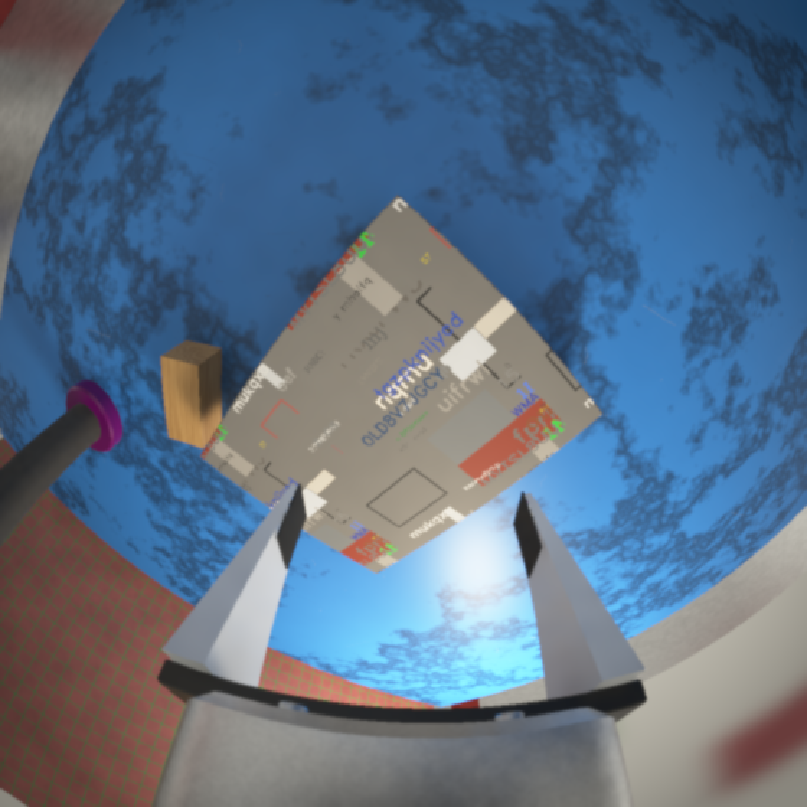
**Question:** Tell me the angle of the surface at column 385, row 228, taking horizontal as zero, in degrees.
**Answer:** 0

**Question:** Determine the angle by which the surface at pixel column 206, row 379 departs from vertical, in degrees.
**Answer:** 0

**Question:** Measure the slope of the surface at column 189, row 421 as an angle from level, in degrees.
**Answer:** 0

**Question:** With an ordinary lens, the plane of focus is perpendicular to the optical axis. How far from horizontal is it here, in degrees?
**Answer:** 28

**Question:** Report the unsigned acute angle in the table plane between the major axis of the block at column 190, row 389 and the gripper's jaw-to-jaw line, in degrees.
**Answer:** 77

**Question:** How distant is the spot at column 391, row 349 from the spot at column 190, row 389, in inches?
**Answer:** 6.8

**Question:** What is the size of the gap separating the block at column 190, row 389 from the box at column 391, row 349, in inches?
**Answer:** 0.5

